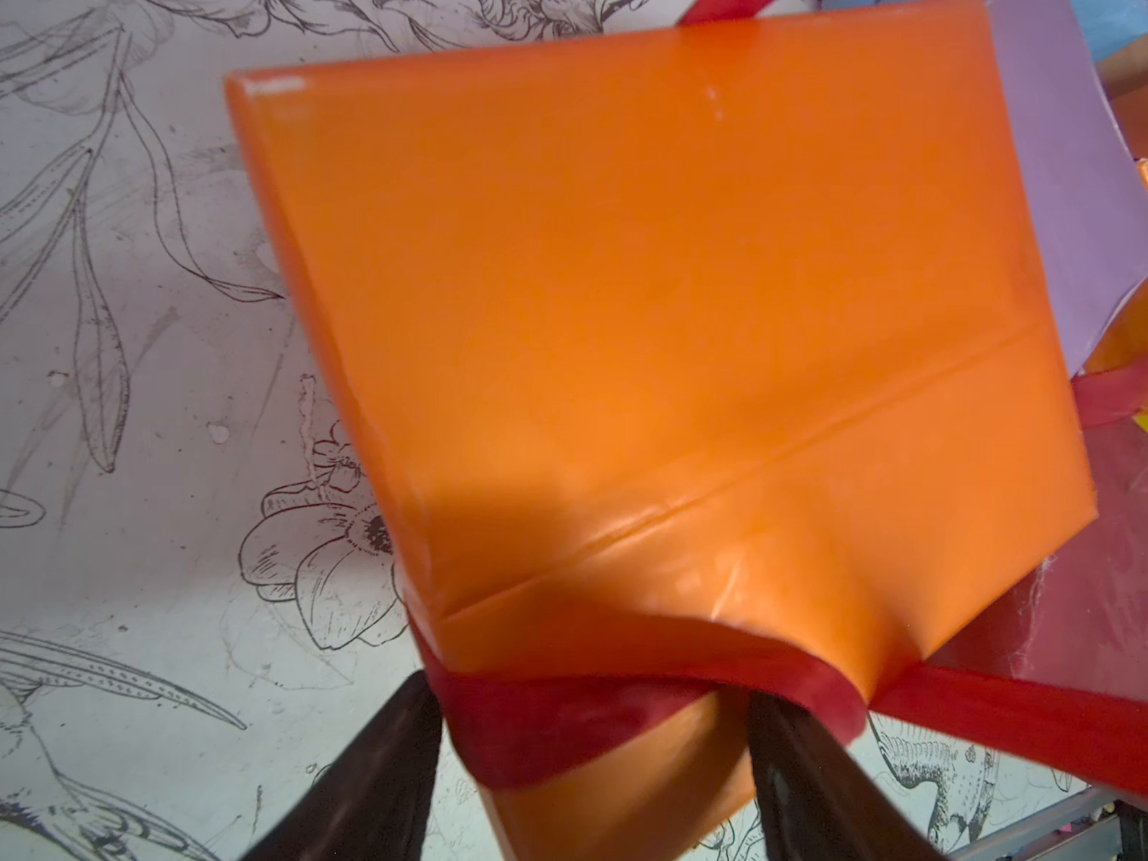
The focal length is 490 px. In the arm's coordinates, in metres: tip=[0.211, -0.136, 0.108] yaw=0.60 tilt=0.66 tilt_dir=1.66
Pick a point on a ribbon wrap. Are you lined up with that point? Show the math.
Ribbon wrap: pixel (567, 722)
Going straight down, the gripper lands at: (598, 701)
Offset right in the image ≈ -0.010 m
Offset up in the image ≈ 0.005 m (measured in the arm's xy plane; from this camera angle, the point appears below the landing spot)
Image right, in the arm's axes = (cos(yaw), sin(yaw)) = (cos(0.60), sin(0.60)) = (0.825, 0.565)
Image up, in the arm's axes = (-sin(yaw), cos(yaw)) = (-0.565, 0.825)
Move = offset right × image right + offset up × image up = -0.010 × (0.825, 0.565) + 0.005 × (-0.565, 0.825) = (-0.011, -0.002) m
Target = tip + move = (0.211, -0.136) + (-0.011, -0.002) = (0.200, -0.138) m
Length of the move = √((-0.011)² + (-0.002)²) = 0.011 m
Lined up (within 0.02 m)? 0.011 < 0.02, so yes
